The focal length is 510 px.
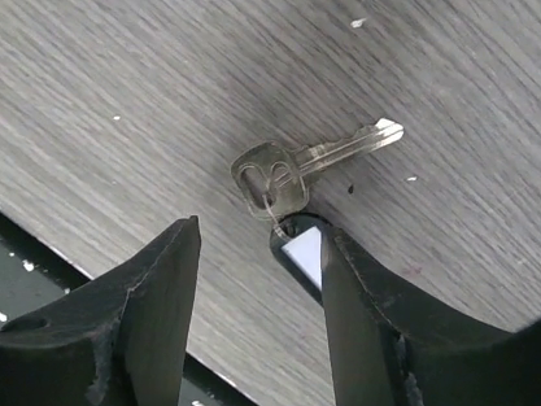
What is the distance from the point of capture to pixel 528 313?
171 millimetres

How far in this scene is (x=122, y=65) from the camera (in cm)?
14.8

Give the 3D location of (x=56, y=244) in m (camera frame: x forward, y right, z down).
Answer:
(0.180, -0.076, 0.015)

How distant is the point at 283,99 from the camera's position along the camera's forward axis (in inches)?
5.81

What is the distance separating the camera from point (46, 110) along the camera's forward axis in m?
0.16

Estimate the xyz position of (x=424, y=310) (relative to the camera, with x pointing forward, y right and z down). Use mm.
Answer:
(85, 25, 18)

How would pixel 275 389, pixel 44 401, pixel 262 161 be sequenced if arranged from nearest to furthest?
pixel 44 401, pixel 262 161, pixel 275 389

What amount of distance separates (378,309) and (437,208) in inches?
3.21

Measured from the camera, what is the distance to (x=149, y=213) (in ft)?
0.56

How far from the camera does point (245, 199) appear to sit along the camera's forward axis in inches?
6.34

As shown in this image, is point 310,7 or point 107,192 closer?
point 310,7

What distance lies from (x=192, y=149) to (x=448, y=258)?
0.09 metres

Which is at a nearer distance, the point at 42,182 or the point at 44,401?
the point at 44,401

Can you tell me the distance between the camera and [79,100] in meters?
0.15

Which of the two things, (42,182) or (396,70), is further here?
(42,182)

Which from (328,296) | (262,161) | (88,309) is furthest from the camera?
(262,161)

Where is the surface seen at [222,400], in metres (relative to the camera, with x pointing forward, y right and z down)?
(0.205, -0.019, 0.078)

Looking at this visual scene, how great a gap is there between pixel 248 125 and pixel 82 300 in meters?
0.08

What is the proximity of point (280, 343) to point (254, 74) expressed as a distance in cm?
9.8

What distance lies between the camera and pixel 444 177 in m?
0.15

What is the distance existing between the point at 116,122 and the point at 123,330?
3.81 inches

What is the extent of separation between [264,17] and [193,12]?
0.02m

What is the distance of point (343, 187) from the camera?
15.8cm
